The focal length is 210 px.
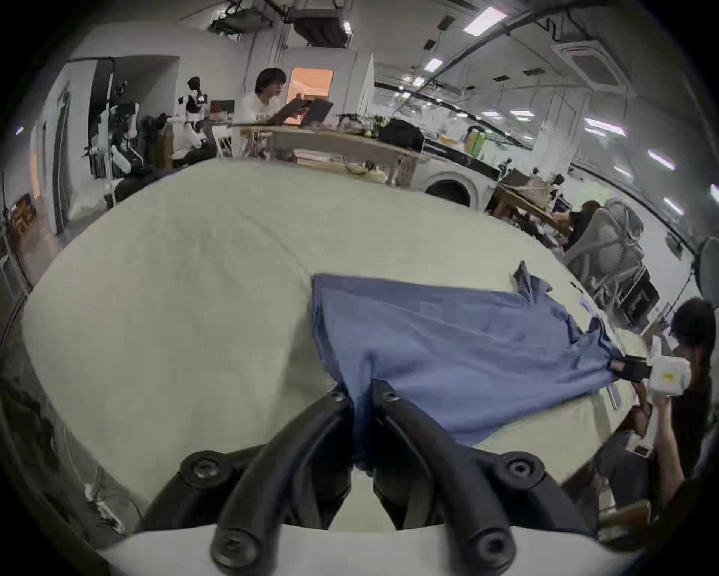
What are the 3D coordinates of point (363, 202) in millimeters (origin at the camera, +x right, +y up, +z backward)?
(10, 257, -602)

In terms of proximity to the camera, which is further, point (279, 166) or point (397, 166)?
point (397, 166)

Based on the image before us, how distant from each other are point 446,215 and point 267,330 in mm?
747

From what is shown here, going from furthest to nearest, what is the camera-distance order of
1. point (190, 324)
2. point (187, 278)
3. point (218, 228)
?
point (218, 228) → point (187, 278) → point (190, 324)

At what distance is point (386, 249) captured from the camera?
408mm

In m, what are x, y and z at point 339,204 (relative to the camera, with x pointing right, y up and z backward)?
(-0.055, 0.223, -0.537)

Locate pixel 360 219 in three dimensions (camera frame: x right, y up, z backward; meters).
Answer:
(0.000, 0.167, -0.494)

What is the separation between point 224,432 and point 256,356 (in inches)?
3.28

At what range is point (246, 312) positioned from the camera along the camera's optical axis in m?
0.228

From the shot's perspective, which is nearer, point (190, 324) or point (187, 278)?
point (190, 324)

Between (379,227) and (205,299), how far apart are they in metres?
0.384

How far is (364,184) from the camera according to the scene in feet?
2.593

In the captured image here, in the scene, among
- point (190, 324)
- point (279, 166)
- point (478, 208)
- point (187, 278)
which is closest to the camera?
point (190, 324)

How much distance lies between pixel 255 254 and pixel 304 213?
0.605 feet

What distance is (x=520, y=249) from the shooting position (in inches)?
28.42

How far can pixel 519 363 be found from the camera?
9.85 inches

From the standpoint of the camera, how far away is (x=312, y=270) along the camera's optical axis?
310 millimetres

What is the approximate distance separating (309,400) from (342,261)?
0.735 feet

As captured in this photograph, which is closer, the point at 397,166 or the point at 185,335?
the point at 185,335

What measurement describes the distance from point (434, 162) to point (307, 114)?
0.835 m

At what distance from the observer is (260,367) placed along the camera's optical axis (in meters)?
0.187

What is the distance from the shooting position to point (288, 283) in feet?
0.913

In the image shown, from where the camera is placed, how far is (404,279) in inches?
13.66
